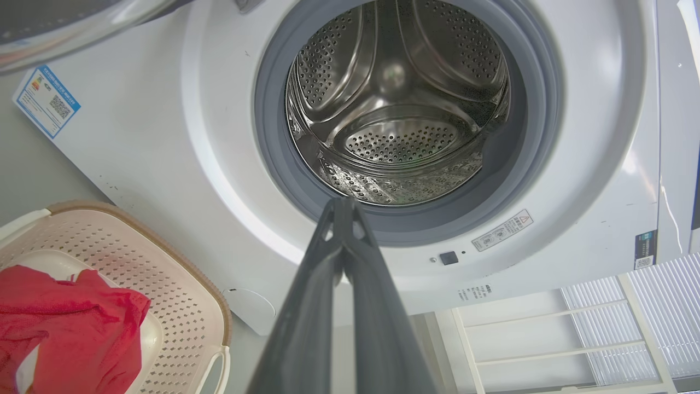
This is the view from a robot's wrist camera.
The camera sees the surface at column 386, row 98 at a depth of 66.3 cm.
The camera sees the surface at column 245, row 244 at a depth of 42.7 cm.
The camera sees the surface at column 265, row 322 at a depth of 55.3 cm.
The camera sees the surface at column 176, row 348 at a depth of 42.1 cm.
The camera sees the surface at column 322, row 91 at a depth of 67.8 cm.
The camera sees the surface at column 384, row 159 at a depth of 76.4 cm.
